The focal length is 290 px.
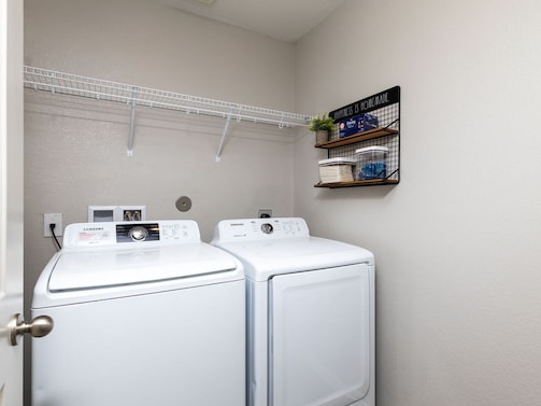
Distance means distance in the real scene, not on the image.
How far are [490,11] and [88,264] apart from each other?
1.88m

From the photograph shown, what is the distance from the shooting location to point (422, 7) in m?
1.42

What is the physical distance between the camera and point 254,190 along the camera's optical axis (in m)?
2.27

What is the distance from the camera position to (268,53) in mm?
2336

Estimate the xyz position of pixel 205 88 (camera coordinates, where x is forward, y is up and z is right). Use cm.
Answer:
(207, 80, -45)

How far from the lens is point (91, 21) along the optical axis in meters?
1.76

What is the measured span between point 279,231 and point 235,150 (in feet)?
2.32

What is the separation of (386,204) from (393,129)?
15.7 inches

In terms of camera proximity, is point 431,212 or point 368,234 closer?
point 431,212

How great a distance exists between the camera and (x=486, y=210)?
117cm

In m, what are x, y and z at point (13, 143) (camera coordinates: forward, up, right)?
(0.63, 0.12, -0.54)

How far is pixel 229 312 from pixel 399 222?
0.97 metres

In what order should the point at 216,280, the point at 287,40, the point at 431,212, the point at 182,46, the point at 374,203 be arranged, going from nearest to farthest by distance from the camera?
the point at 216,280
the point at 431,212
the point at 374,203
the point at 182,46
the point at 287,40

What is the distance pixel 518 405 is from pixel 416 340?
1.41 ft

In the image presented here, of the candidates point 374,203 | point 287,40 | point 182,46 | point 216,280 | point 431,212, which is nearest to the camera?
point 216,280

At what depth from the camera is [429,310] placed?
1.39 m

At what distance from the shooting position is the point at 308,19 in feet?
6.94

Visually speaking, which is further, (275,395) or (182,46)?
(182,46)

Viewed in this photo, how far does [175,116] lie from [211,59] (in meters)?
0.51

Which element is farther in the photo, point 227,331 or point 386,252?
point 386,252

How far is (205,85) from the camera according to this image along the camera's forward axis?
81.4 inches

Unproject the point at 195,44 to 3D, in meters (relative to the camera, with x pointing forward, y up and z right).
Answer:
(2.05, 1.10, -0.52)

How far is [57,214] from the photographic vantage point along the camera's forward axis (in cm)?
167
